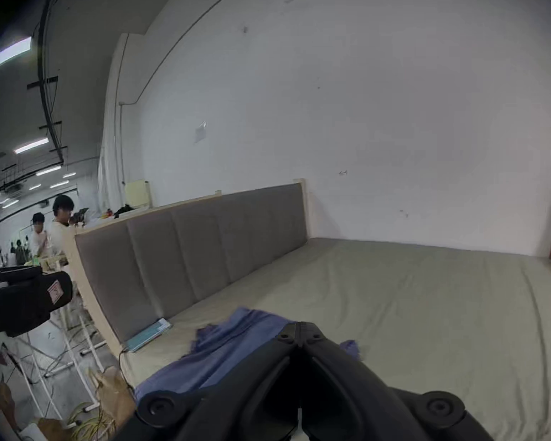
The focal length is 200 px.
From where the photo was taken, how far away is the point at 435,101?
25.93 inches

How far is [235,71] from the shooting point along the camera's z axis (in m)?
1.41

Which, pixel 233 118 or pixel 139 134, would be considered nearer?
pixel 233 118

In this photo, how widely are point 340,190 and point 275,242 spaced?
474mm

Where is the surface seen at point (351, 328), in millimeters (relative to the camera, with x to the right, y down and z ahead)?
(184, 266, 426)

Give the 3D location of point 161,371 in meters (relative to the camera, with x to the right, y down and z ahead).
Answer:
(-0.289, 0.344, 0.346)

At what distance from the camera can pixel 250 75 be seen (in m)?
1.32

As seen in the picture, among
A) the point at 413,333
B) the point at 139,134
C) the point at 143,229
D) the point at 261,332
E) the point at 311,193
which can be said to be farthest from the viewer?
the point at 139,134

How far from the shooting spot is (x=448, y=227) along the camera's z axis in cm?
74.8

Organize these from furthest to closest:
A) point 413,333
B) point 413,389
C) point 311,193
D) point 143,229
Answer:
point 311,193 > point 143,229 > point 413,333 > point 413,389

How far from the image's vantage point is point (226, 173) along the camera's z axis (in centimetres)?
170.5

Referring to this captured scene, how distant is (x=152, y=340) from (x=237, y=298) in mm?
330

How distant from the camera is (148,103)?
2788mm

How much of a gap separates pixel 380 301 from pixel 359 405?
572 millimetres

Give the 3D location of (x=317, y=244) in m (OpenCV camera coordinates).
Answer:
(0.240, 0.133, 1.128)

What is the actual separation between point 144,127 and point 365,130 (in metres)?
3.74

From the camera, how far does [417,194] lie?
2.737ft

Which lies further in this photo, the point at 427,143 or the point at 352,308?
the point at 427,143

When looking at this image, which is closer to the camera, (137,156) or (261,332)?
(261,332)

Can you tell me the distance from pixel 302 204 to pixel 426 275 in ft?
2.60

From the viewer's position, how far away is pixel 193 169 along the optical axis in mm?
2040

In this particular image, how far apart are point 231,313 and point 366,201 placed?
0.87 m

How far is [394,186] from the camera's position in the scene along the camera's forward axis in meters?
0.90
